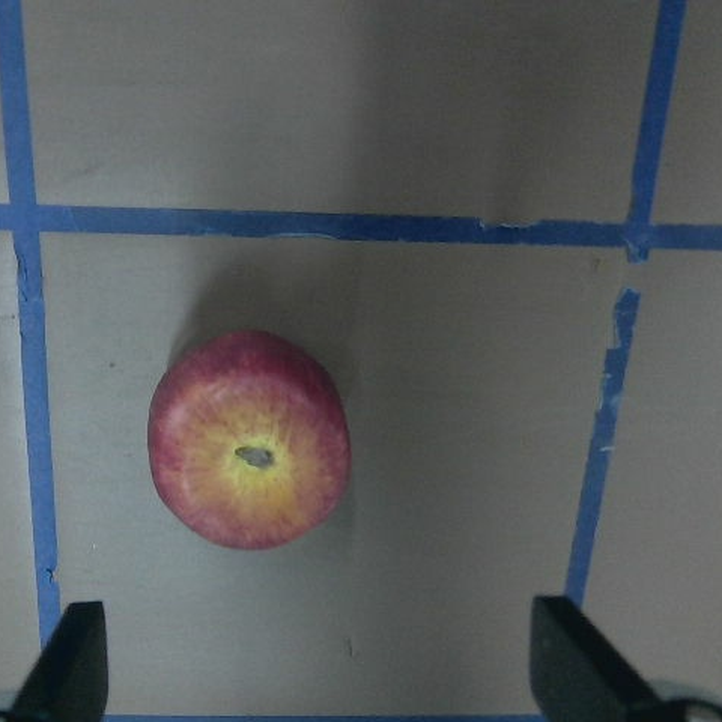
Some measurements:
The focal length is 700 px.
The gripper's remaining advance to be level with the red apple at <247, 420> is 7.1 cm.
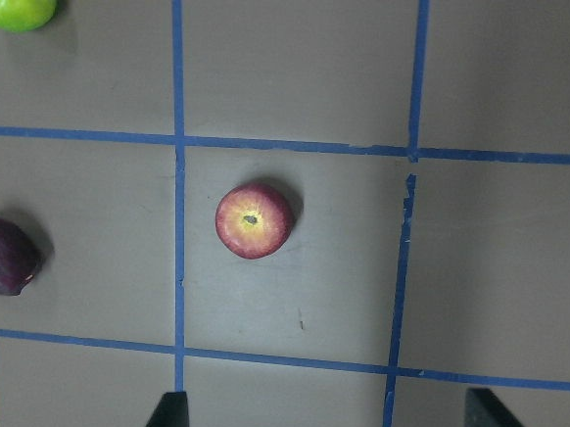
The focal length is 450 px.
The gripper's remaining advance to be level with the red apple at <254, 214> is 21.4 cm.
